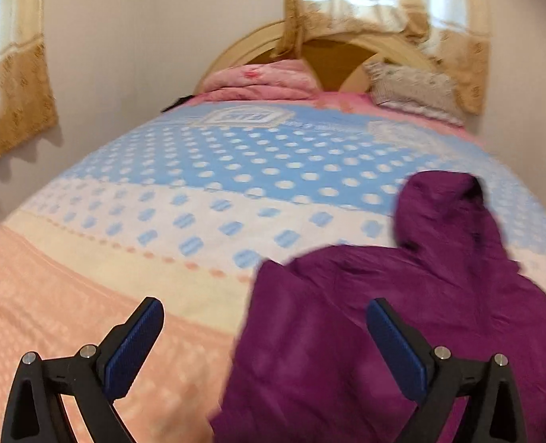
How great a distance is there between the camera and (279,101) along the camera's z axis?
3.361 ft

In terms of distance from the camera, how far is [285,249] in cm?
28.9

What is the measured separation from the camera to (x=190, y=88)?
1.593 metres

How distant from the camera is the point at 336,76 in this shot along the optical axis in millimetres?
1300

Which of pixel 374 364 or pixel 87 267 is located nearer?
pixel 374 364

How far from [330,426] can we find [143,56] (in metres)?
2.254

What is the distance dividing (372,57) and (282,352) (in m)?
1.593

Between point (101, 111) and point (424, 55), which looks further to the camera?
point (101, 111)

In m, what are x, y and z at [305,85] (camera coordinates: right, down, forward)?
(0.161, -0.660, 1.061)

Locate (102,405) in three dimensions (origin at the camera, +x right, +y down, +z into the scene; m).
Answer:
(-0.042, 0.046, 0.037)

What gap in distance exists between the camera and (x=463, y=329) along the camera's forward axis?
0.166m

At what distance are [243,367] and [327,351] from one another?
59 mm

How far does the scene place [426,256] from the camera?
23.7cm

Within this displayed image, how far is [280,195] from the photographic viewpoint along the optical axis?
383mm

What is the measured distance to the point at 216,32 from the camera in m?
1.293

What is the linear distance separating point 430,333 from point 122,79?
207.5 centimetres

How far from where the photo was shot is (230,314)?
0.720ft

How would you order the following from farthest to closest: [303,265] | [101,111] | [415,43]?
[101,111] > [415,43] > [303,265]

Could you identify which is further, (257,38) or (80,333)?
(257,38)

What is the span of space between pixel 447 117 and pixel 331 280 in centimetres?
134.6

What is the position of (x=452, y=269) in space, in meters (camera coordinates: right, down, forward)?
(0.207, 0.054, 0.224)

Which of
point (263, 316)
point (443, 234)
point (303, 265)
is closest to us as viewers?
point (263, 316)

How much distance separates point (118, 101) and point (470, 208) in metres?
2.018
